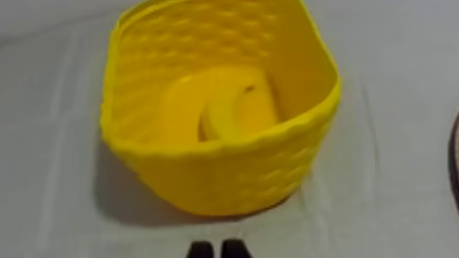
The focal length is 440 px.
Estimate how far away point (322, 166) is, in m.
0.425
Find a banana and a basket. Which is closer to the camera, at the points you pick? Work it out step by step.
Banana: pixel (239, 111), depth ≈ 47.1 cm
Basket: pixel (216, 174), depth ≈ 33.2 cm
Comparison: 33.2 < 47.1
Closer: basket
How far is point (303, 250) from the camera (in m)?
0.373
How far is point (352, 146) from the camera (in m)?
0.435
